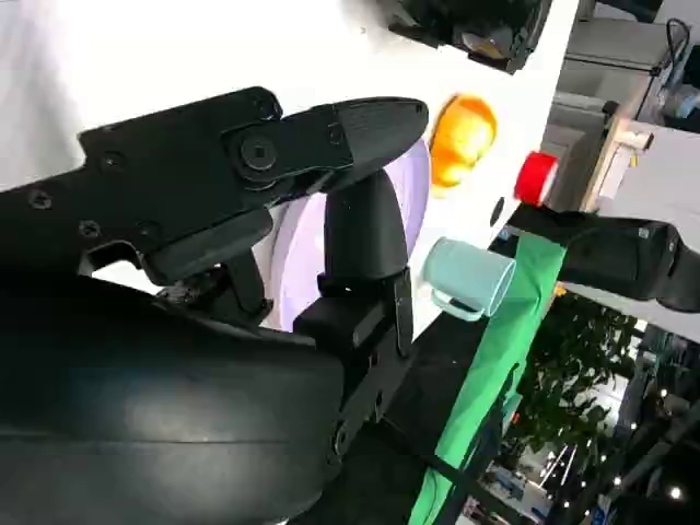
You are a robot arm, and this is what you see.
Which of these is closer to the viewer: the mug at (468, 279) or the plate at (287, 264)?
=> In the depth comparison of the mug at (468, 279) and the plate at (287, 264), the closer one is the plate.
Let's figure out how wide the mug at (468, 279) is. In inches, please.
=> In reality, the mug at (468, 279) is 4in wide.
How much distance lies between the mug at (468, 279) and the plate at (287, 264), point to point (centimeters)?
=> The distance of the mug at (468, 279) from the plate at (287, 264) is about 31cm.
